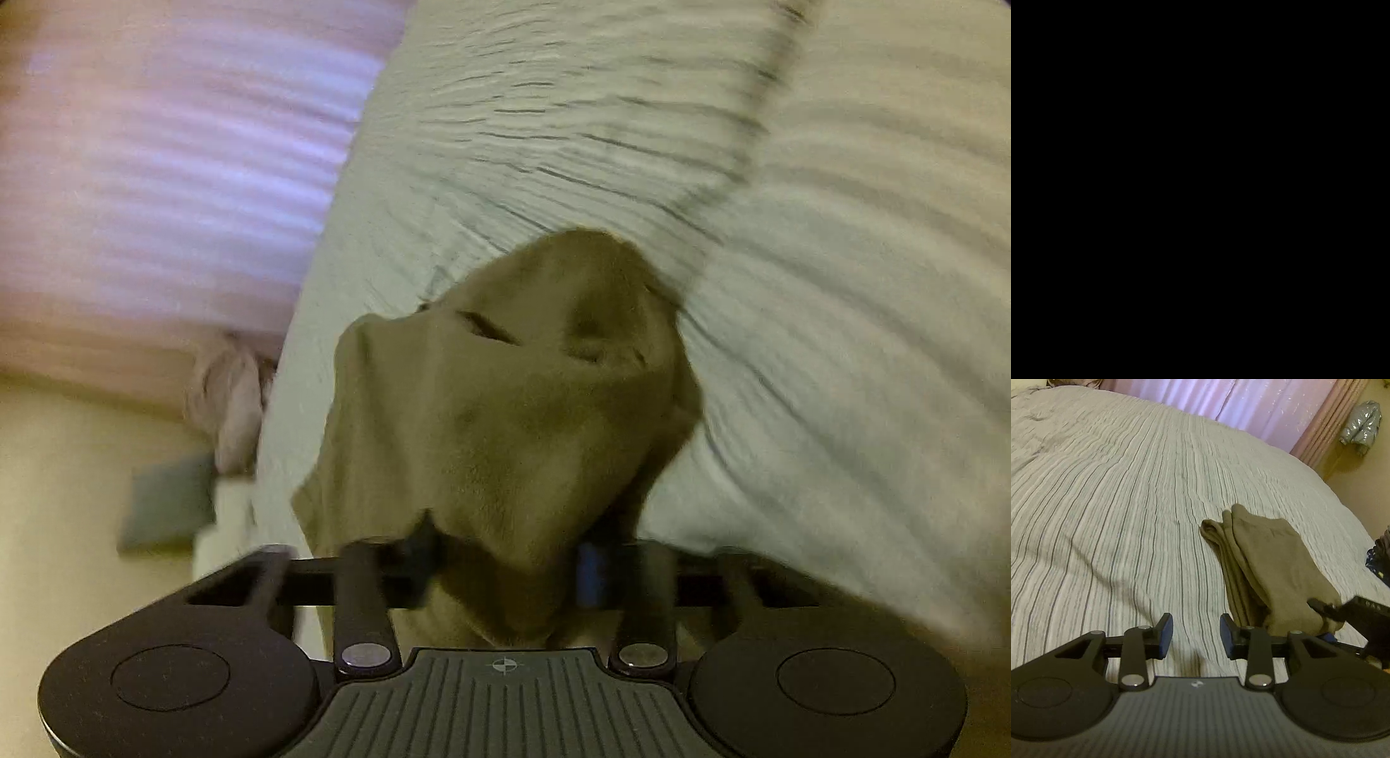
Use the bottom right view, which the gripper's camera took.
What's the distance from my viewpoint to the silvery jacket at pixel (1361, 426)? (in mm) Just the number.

1322

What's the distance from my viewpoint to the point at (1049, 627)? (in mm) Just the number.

158

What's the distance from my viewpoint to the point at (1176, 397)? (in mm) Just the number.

1370

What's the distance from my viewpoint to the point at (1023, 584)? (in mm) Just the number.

172

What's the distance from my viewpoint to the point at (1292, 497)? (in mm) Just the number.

687

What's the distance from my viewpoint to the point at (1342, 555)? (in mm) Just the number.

570

